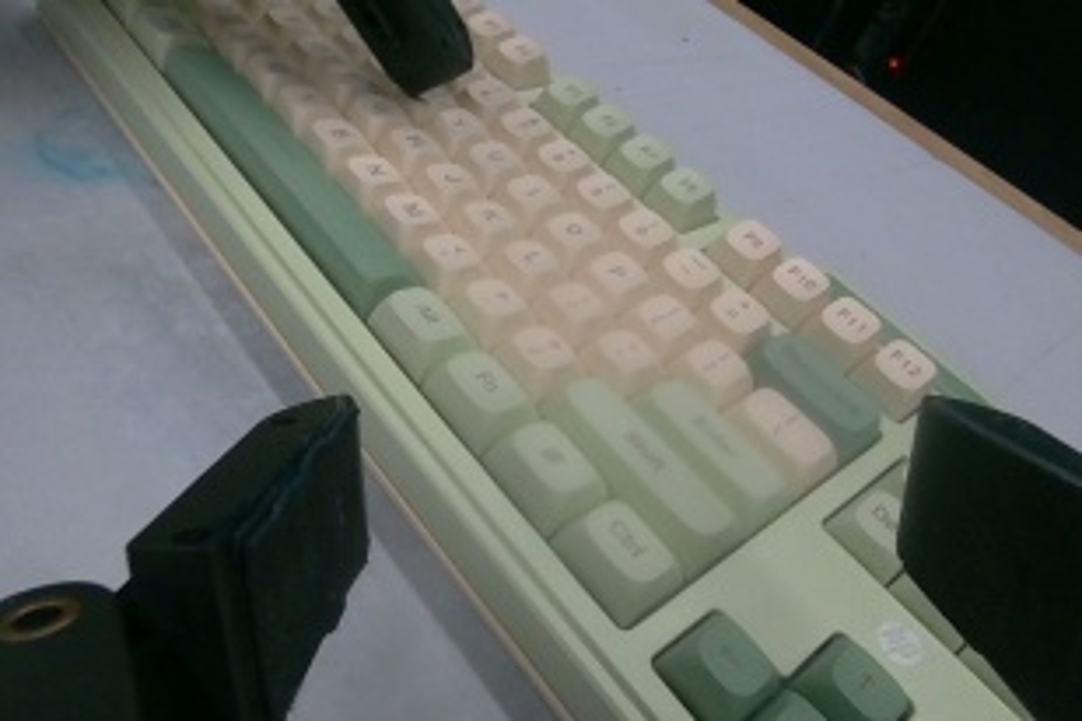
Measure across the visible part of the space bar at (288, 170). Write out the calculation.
Physical span ≈ 1.6 cm
Edges: (260, 194), (305, 156)
Span in pixels = √((305 − 260)² + (194 − 156)²) = 59 px
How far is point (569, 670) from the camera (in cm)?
14.2
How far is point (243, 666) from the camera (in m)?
0.067
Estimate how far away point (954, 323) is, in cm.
30.7
